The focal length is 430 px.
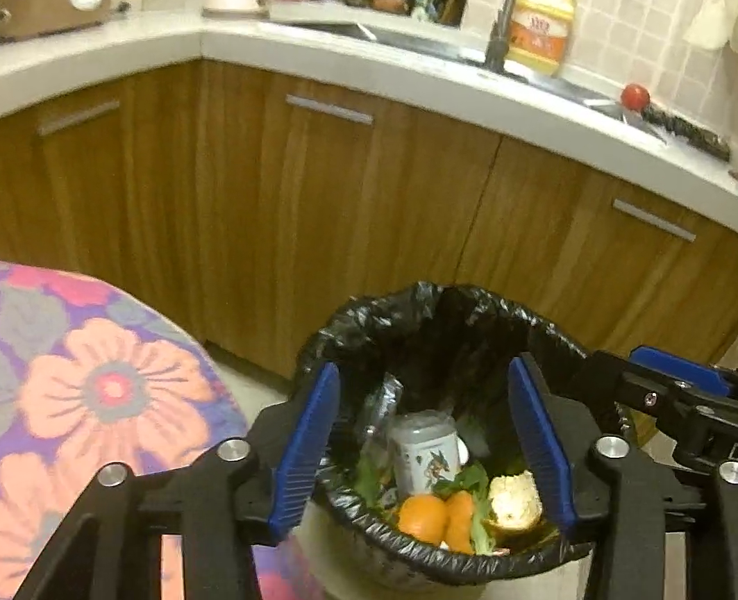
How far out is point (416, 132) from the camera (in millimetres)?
558

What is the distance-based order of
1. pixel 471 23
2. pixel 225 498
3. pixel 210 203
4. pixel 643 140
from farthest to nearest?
pixel 471 23 → pixel 210 203 → pixel 643 140 → pixel 225 498

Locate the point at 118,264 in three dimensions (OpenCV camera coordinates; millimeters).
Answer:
(-441, -50, 653)

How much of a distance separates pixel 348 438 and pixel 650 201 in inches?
19.48

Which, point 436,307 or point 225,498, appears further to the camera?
point 436,307

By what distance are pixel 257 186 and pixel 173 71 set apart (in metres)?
0.254

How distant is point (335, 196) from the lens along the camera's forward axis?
0.669 metres

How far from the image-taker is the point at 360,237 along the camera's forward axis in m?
0.697

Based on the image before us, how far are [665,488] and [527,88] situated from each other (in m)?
0.617

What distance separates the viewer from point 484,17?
0.873m

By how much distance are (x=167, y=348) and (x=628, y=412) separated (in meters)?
0.347

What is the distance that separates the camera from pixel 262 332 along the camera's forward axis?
939 millimetres

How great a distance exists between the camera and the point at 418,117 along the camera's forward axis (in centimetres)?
54.3

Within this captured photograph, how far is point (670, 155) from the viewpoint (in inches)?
18.35

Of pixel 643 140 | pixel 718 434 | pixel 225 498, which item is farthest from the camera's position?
pixel 643 140

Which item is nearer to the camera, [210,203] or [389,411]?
[389,411]

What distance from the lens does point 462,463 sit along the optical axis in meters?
0.432

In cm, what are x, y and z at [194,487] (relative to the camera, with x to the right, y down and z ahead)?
(-3.4, 3.6, 7.1)

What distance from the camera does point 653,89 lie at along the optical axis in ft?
2.638

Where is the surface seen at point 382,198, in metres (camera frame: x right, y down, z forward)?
(0.019, -0.154, 0.640)

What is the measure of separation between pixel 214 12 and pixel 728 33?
38.83 inches

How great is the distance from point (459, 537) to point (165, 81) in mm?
733

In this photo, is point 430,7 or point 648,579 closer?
point 648,579
